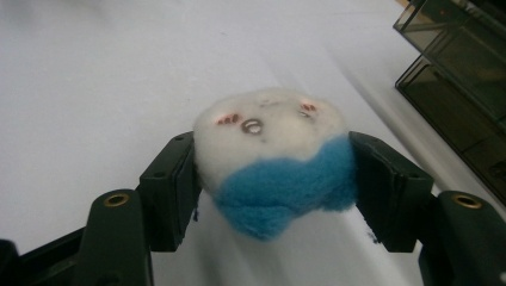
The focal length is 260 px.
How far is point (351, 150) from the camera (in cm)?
9.0
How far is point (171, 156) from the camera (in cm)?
8.1
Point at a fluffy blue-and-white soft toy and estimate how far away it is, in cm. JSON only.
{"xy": [275, 161], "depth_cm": 7.9}
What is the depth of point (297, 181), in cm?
7.7
